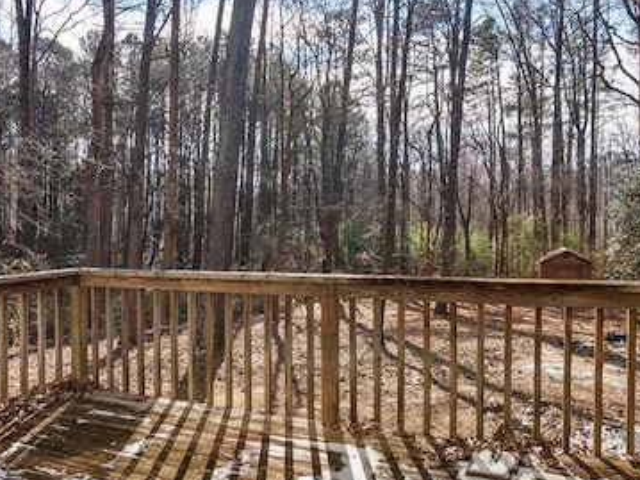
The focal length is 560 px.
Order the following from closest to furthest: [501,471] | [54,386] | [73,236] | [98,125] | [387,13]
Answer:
[501,471]
[54,386]
[98,125]
[387,13]
[73,236]

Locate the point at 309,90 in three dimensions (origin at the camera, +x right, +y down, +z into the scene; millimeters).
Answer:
(-318, -4514, 16921)

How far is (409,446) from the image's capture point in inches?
119

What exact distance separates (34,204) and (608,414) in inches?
521

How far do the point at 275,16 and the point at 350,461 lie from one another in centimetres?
1485

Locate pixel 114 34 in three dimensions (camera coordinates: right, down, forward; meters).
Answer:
(-3.80, -3.80, 10.41)

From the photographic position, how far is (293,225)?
1843 cm

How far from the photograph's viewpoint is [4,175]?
306 inches

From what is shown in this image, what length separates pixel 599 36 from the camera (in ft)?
46.2

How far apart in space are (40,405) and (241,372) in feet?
11.5

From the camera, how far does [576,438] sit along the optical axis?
3980 millimetres

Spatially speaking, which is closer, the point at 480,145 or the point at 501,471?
the point at 501,471

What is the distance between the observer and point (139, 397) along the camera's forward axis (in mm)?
3781

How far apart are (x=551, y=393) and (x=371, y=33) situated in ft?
38.8

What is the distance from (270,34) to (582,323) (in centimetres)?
1150

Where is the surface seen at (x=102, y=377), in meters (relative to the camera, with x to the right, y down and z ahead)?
(-3.00, 1.89, 7.82)

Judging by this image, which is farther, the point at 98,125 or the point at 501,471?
the point at 98,125

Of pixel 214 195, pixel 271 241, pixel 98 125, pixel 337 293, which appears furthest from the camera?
pixel 271 241

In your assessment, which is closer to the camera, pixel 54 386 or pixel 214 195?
pixel 54 386

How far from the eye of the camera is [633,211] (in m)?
9.16

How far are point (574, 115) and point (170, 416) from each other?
648 inches

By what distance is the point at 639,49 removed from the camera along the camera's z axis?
35.6 feet

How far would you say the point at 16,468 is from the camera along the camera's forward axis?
2.80 metres
